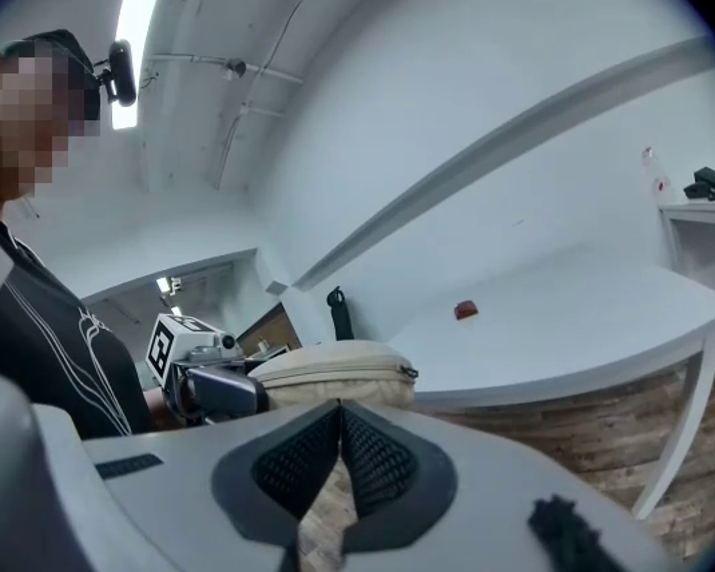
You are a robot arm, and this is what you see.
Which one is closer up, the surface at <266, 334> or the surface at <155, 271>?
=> The surface at <155, 271>
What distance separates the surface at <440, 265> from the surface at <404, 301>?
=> 0.41 meters
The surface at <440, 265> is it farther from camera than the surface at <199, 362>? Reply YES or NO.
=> YES
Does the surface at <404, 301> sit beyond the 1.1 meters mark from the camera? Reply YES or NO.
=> YES
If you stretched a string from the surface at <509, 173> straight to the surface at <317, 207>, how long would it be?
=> 1.41 meters
